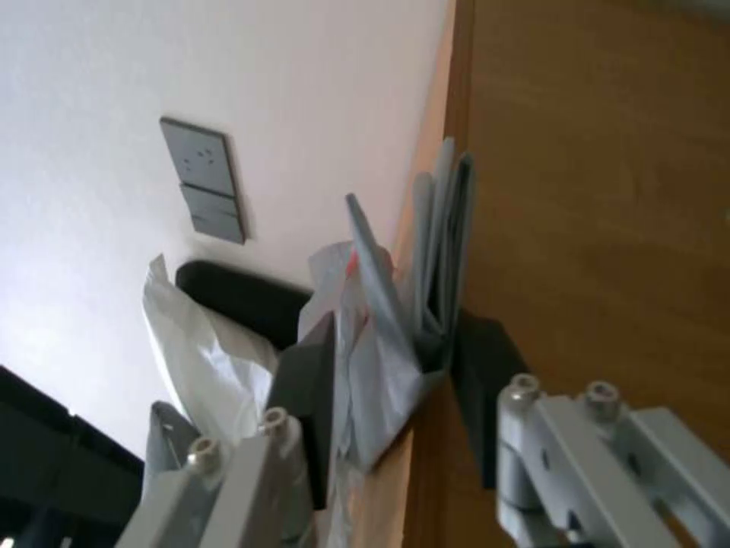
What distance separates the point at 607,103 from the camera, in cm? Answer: 22.0cm.
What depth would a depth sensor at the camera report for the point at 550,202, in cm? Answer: 18.4cm.
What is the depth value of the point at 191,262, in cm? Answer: 69.4cm.
